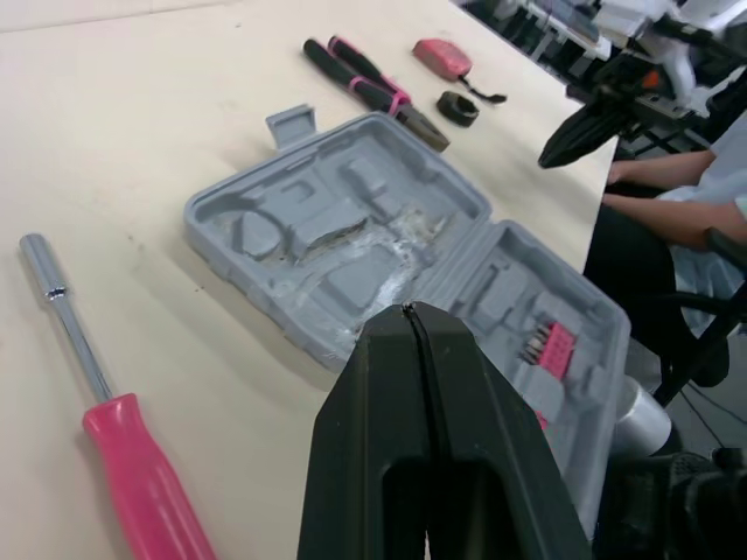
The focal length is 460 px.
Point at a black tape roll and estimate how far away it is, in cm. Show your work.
Location: (455, 105)
Opposite edges: (441, 96), (473, 120)
Apparent span = sqrt((473 - 441)**2 + (120 - 96)**2) = 40 px
Actual span ~ 4.0 cm
Distance = focal length * actual span / apparent span = 460 * 4.0 / 40 = 46.0 cm
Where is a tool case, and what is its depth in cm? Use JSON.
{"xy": [356, 222], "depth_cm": 27.6}
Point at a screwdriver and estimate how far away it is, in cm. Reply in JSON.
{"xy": [156, 516], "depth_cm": 14.6}
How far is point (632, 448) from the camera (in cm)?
36.5
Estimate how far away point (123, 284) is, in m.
0.210
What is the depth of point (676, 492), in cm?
24.3
